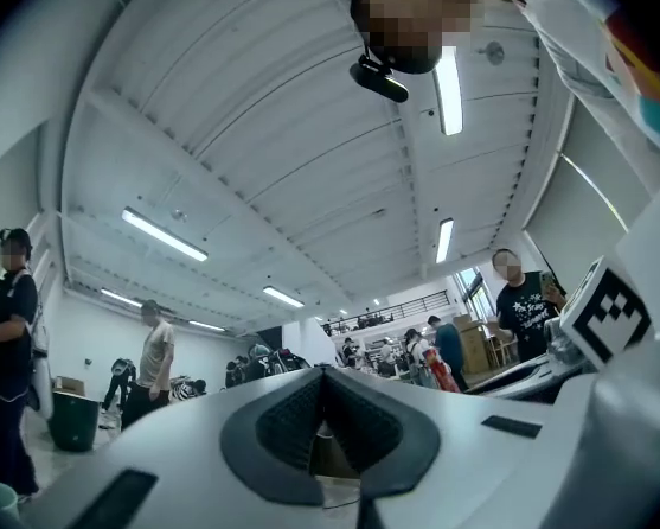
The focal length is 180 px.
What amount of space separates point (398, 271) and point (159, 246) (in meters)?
4.60

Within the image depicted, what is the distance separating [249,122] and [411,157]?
5.251ft

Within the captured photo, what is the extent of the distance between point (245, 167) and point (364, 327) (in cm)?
477.2

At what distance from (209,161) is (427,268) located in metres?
4.40

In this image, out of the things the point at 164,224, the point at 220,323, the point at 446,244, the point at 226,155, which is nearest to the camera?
the point at 226,155

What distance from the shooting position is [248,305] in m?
4.30

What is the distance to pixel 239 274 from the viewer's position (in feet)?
10.41

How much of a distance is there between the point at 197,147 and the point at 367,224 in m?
2.27

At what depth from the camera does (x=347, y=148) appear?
1.63m

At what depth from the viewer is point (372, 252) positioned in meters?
3.19

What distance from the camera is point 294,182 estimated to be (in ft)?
6.10

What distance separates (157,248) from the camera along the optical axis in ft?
7.13

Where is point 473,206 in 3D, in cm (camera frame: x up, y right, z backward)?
(97.5, 232.6, -246.8)

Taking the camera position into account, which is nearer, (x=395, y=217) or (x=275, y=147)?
(x=275, y=147)

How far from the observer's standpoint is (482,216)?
8.769ft

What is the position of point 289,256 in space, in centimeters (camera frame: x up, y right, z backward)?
(12.4, -62.1, -272.7)

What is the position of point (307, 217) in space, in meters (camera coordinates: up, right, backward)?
(0.619, -0.292, -2.323)

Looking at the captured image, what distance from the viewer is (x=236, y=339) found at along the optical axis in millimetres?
5399

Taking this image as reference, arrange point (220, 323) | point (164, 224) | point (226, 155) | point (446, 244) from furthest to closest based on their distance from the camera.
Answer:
point (220, 323) > point (446, 244) > point (164, 224) > point (226, 155)

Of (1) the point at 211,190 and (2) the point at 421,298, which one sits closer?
(1) the point at 211,190

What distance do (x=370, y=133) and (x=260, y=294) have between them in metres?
3.73

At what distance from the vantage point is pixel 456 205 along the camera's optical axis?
2.42 meters

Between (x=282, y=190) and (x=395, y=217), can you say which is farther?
(x=395, y=217)
